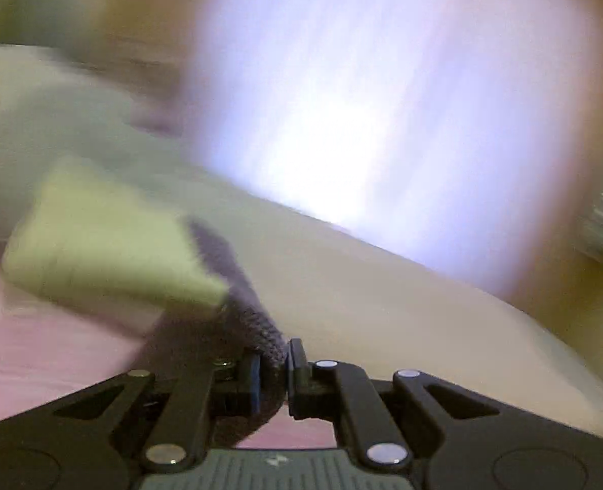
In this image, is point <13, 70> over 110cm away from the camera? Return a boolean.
false
